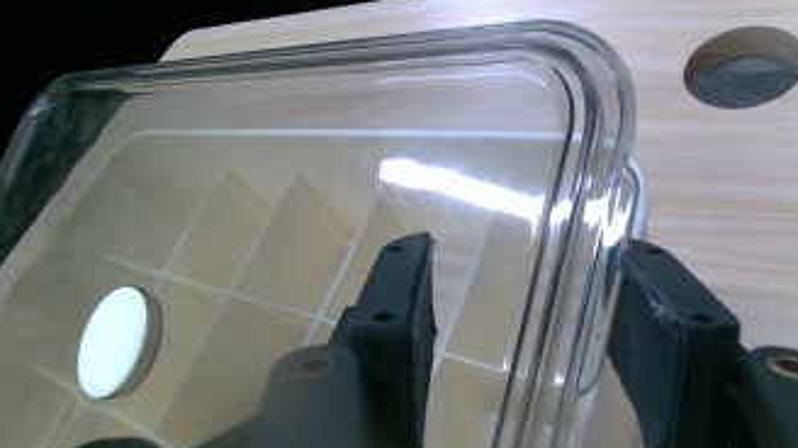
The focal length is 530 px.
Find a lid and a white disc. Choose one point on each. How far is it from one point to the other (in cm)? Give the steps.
Lid: at (210, 181), depth ~ 24.9 cm
White disc: at (120, 332), depth ~ 23.3 cm
Offset in the image plane ~ 7.6 cm
Depth offset = 24.9 - 23.3 = 1.6 cm
Distance = sqrt(offset in the image plane**2 + depth offset**2) = sqrt(7.6**2 + 1.6**2) = 7.8 cm
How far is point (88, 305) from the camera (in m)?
0.252
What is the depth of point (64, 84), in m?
0.247
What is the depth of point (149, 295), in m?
0.243
